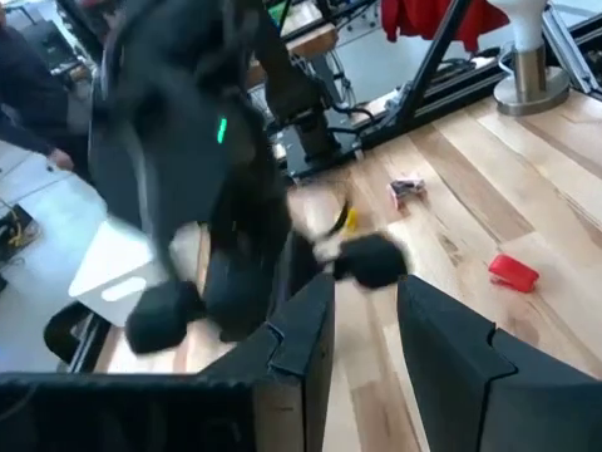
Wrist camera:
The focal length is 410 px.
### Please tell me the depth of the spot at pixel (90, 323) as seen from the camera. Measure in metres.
0.578 m

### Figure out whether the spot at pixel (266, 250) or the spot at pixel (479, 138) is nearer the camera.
the spot at pixel (266, 250)

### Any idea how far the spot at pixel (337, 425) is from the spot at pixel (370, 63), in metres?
3.409 m

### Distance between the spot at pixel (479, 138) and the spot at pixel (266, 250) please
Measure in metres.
0.459 m

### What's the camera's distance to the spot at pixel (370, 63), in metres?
3.336 m

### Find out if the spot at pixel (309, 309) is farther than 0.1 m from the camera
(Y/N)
N

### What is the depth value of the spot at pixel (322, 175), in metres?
0.659 m

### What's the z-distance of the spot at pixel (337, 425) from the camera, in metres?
0.329 m

